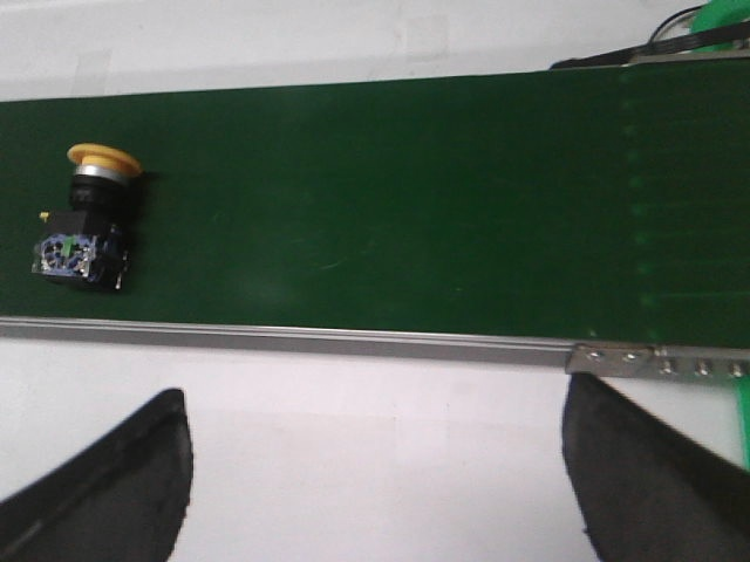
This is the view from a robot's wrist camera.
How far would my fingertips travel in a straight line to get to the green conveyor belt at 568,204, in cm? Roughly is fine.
21 centimetres
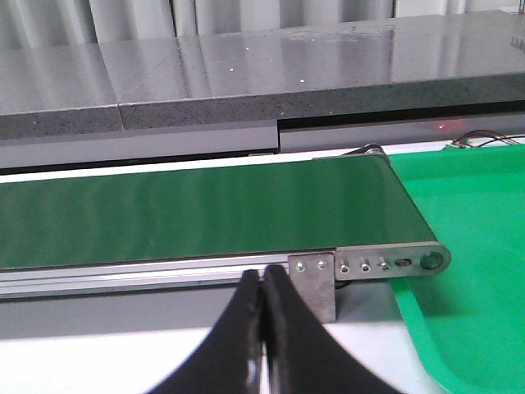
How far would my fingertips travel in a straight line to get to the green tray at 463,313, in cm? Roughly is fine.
26 centimetres
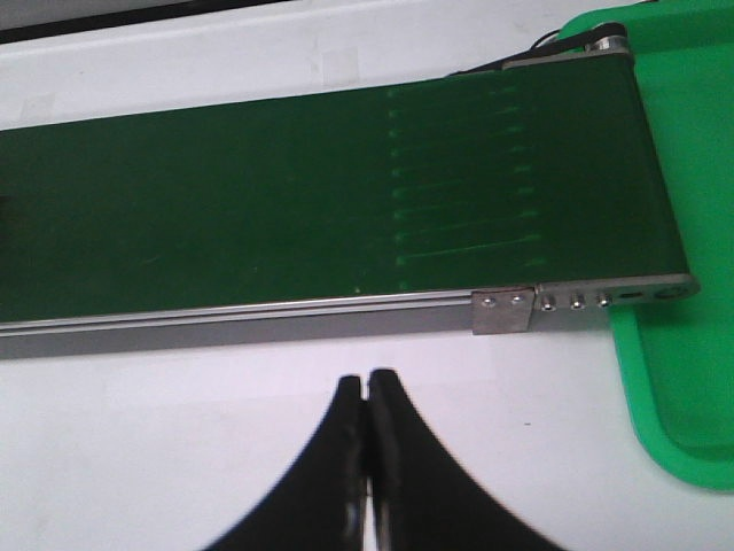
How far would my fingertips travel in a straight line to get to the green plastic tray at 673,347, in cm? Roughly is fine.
29 centimetres
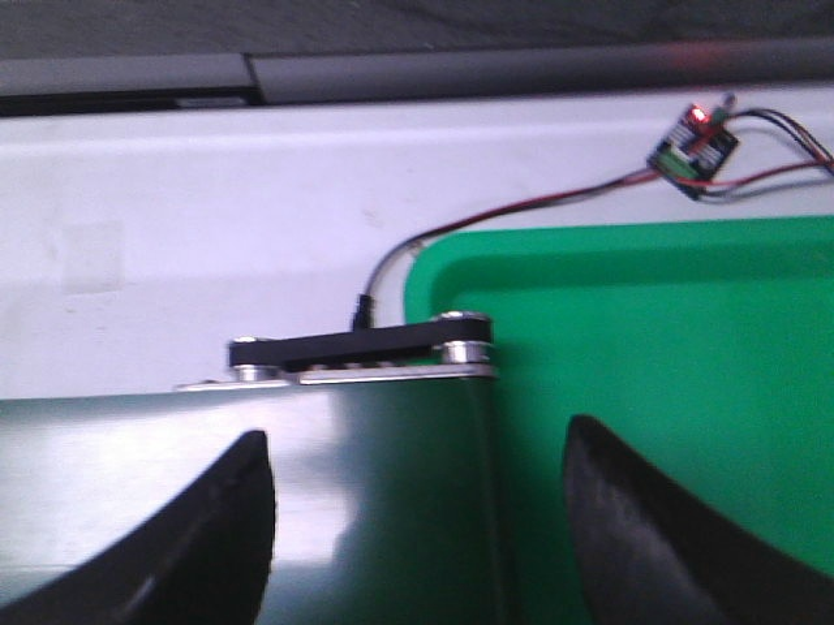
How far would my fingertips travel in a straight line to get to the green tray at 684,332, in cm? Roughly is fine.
26 centimetres
